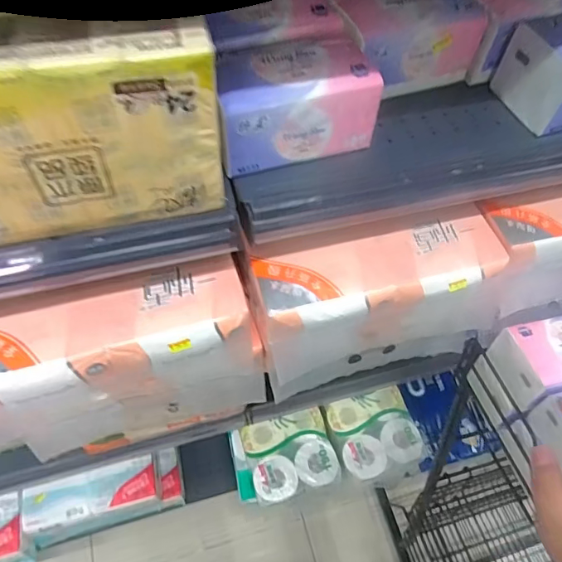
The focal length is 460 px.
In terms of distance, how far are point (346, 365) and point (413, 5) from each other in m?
0.416

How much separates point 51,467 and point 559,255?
1.114 metres

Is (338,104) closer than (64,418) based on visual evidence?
Yes

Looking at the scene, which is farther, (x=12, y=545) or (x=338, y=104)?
(x=12, y=545)

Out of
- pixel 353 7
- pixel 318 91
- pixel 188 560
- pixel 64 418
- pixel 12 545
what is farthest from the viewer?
pixel 188 560

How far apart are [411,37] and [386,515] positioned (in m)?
1.278

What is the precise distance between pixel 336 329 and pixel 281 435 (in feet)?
2.115

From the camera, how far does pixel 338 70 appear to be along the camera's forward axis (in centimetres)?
39.3

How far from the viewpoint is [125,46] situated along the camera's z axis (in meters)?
0.282

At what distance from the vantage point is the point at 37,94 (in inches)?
11.02

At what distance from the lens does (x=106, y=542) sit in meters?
1.304

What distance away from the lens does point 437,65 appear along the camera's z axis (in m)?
0.490

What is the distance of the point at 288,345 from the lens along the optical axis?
1.660 feet

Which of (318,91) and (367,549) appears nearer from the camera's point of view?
(318,91)

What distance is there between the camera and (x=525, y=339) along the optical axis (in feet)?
1.930

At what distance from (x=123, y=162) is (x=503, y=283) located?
0.440 m

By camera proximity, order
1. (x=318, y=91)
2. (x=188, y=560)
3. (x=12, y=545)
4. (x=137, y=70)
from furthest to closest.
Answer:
1. (x=188, y=560)
2. (x=12, y=545)
3. (x=318, y=91)
4. (x=137, y=70)

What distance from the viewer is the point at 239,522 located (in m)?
1.345

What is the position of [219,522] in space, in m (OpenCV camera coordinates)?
(-0.177, 0.694, 1.334)

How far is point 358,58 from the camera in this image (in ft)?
1.315

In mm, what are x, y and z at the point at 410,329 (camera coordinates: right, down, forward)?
(156, 58, 558)

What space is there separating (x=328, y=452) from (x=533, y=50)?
2.929 feet

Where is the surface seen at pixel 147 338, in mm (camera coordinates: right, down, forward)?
(-130, 56, 453)
